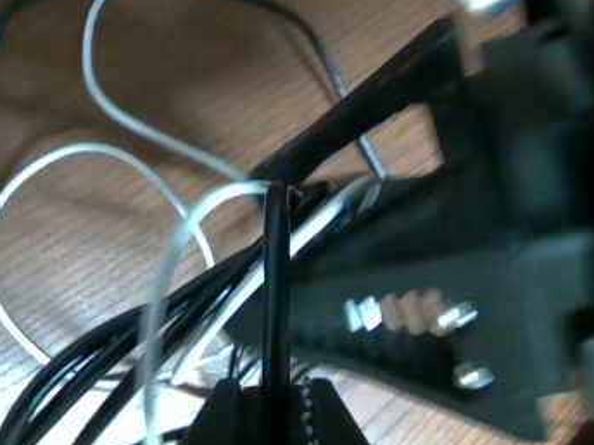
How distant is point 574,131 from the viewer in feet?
0.338

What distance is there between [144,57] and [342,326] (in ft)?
0.516

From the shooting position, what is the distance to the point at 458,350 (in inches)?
4.95

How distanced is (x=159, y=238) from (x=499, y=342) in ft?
0.531

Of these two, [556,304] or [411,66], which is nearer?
[556,304]

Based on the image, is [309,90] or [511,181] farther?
[309,90]

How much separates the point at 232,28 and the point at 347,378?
178 millimetres

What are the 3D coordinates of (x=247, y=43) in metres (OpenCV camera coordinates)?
(-0.023, -0.083, 0.258)

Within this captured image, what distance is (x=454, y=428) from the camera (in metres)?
0.316

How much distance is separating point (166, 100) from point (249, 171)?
49 millimetres

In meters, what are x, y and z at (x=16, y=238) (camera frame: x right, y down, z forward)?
(-0.109, 0.006, 0.213)

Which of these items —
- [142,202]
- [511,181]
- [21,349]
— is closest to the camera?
[511,181]

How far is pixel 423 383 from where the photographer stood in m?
0.131

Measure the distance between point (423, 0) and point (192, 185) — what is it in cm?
16.7

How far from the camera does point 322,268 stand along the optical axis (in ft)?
0.402

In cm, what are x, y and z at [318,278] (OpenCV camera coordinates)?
(0.5, 1.2, 12.4)

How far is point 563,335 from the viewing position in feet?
0.359

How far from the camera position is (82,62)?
0.224 metres

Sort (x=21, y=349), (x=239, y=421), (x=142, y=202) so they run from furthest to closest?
1. (x=142, y=202)
2. (x=21, y=349)
3. (x=239, y=421)

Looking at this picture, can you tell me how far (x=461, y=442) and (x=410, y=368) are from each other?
216 mm

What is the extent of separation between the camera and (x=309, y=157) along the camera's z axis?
0.167m

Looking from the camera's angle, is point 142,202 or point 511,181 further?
point 142,202

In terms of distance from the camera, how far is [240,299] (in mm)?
138
